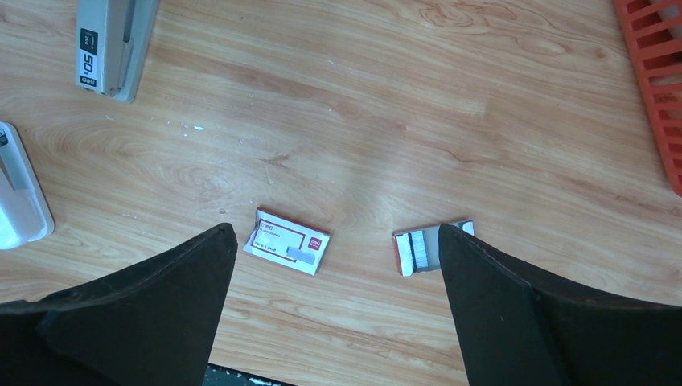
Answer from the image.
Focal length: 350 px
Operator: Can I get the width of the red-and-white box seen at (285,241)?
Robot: To grasp the red-and-white box seen at (285,241), the gripper must open about 3.8 cm.
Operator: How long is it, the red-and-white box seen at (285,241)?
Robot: Based on the photo, the length of the red-and-white box seen at (285,241) is estimated at 6.3 cm.
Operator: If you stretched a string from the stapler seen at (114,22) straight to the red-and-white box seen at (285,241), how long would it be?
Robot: A straight line from the stapler seen at (114,22) to the red-and-white box seen at (285,241) would be 21.4 cm long.
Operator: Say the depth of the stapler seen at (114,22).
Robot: From the viewpoint of this photo, the stapler seen at (114,22) is 25.6 cm away.
